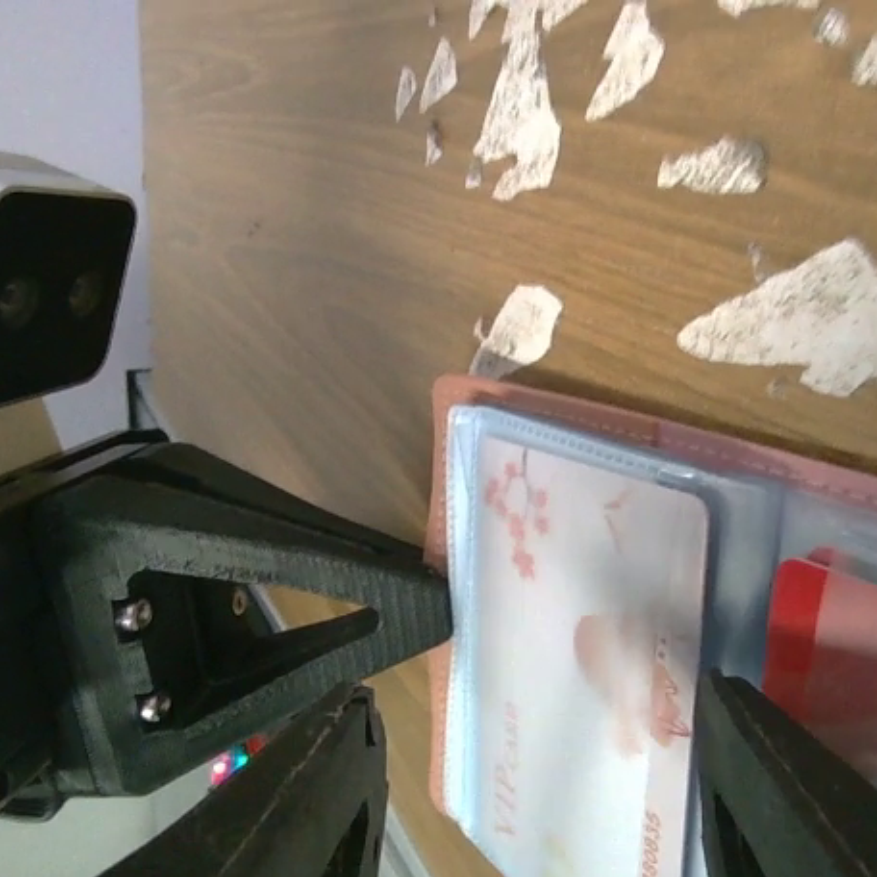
**Question:** If we only count the gripper's forward direction, how far is the card at (x=587, y=568) from the fingertips? Round it. Use a full sentence.
**Answer:** To be level with the card at (x=587, y=568), the gripper must still advance 0.03 m.

